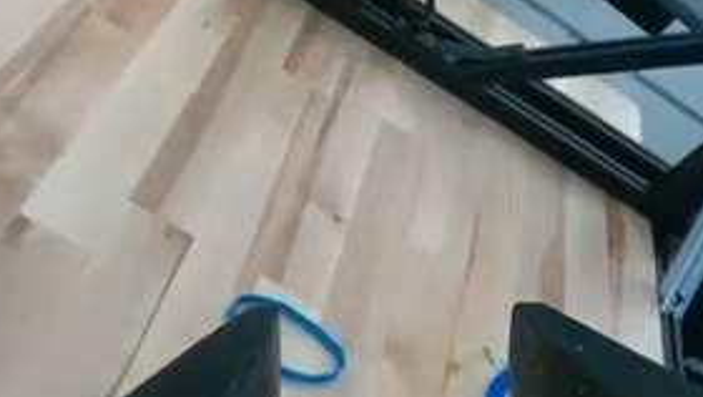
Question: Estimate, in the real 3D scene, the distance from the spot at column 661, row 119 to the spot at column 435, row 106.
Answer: Approx. 220.1 centimetres

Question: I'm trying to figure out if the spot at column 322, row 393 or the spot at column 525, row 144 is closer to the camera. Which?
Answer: The spot at column 322, row 393

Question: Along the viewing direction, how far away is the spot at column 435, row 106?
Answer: Approx. 67.5 centimetres

